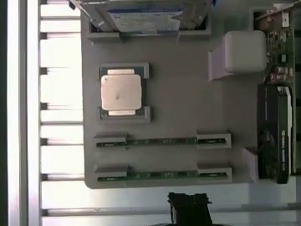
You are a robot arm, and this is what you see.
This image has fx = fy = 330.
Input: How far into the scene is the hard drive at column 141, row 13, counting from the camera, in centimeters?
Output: 26.1 centimeters
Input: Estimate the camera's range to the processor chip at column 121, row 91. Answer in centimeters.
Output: 35.5 centimeters
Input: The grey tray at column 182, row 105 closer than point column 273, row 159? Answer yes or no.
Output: No
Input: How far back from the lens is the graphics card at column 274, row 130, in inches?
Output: 11.9 inches
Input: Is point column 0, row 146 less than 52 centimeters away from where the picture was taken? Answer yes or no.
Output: No
